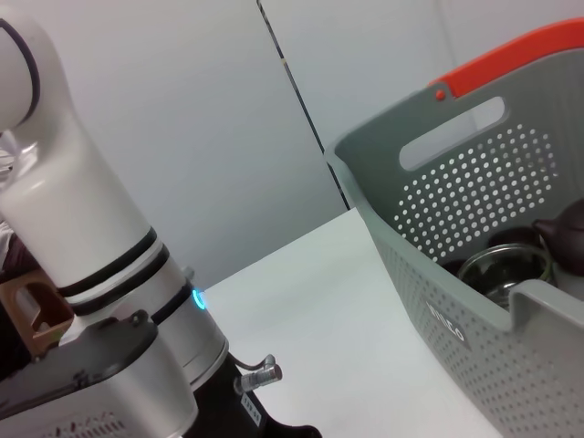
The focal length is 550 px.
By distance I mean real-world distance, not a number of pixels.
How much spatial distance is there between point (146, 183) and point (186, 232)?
9.5 centimetres

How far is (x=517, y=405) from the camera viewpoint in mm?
314

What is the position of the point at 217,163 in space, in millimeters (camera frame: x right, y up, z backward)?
(-118, 87, -820)

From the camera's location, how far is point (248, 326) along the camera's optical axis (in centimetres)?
65.2

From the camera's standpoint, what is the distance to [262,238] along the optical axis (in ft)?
2.870

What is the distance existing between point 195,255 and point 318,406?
41.8 centimetres

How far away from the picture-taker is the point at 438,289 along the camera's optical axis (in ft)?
1.107

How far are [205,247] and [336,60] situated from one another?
0.343 meters

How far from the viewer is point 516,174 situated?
0.549 m

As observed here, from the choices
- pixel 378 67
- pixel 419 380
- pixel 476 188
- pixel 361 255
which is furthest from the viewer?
pixel 378 67

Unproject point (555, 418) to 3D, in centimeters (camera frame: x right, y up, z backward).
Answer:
(12.8, -9.7, -27.7)

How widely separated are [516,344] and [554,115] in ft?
1.109

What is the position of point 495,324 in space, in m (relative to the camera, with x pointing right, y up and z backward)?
(0.094, -0.048, -0.264)

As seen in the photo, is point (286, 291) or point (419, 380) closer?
point (419, 380)

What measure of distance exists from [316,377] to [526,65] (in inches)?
13.83

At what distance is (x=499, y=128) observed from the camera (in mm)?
532

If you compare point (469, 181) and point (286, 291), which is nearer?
point (469, 181)

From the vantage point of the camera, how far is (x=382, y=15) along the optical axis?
80.1 centimetres

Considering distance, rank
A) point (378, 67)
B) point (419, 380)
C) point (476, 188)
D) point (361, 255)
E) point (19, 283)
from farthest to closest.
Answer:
point (19, 283), point (378, 67), point (361, 255), point (476, 188), point (419, 380)

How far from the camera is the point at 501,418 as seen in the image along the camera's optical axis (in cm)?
35.7

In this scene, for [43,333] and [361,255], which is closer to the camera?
[361,255]

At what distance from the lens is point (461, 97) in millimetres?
508

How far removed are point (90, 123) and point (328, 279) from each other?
1.277 feet
